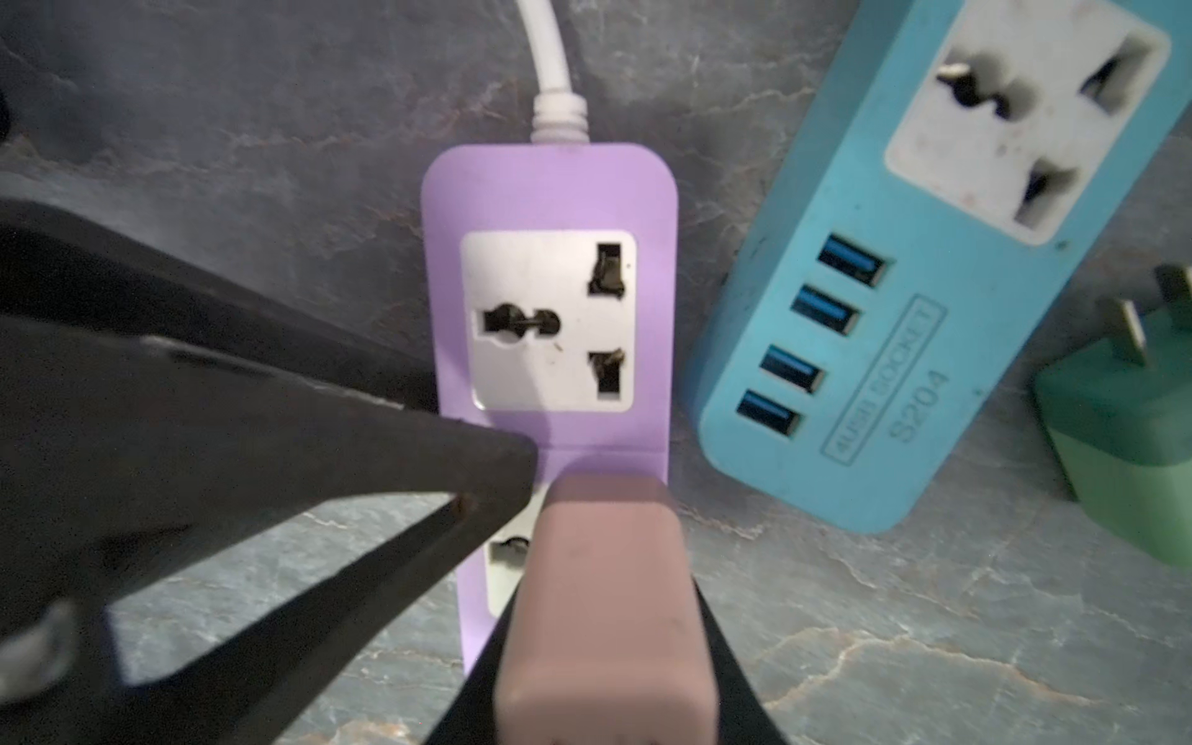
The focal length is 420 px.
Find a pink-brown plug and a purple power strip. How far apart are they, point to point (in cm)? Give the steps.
Pink-brown plug: pixel (606, 613), depth ≈ 5.7 cm
Purple power strip: pixel (548, 187), depth ≈ 7.6 cm
Difference across the image ≈ 6.2 cm
Depth difference = 7.6 − 5.7 = 1.9 cm
Total distance = √(difference across the image² + depth difference²) = √(6.2² + 1.9²) = 6.5 cm
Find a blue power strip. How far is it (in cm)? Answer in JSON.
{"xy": [871, 361], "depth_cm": 8.1}
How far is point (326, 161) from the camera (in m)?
0.108
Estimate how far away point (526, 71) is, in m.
0.101
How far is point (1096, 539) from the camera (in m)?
0.120
